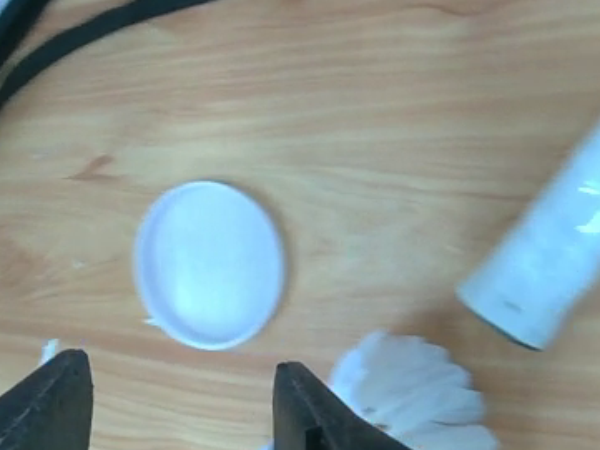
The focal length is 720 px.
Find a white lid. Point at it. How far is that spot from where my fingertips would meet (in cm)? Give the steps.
Where the fingertips would meet: pixel (178, 368), depth ~ 14.9 cm
White lid: pixel (210, 264), depth ~ 28.4 cm
Forward = object depth - fingertip depth = 28.4 - 14.9 = 13.5 cm
Right of the fingertips ~ 0.7 cm
Down from the fingertips ~ -2.5 cm
Straight-line distance = sqrt(forward**2 + right**2 + down**2) = sqrt(13.5**2 + 0.7**2 + (-2.5)**2) = 13.7 cm
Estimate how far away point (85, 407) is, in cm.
14.7
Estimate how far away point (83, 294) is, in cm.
32.3
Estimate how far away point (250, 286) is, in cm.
27.6
